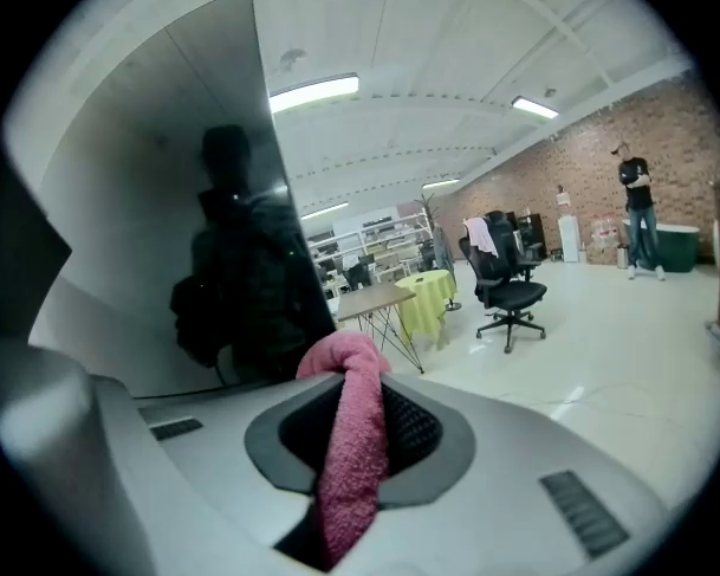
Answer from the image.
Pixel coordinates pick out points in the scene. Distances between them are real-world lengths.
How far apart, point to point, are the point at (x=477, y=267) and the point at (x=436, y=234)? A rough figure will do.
3 ft
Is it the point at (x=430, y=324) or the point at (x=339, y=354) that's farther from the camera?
the point at (x=430, y=324)
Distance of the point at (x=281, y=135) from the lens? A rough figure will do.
5 ft
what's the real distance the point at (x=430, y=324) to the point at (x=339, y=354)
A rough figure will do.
6 ft
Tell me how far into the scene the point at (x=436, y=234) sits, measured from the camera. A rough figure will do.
7 ft
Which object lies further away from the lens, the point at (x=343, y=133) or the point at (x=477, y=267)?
the point at (x=343, y=133)
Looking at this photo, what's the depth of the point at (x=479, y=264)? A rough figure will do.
5 ft
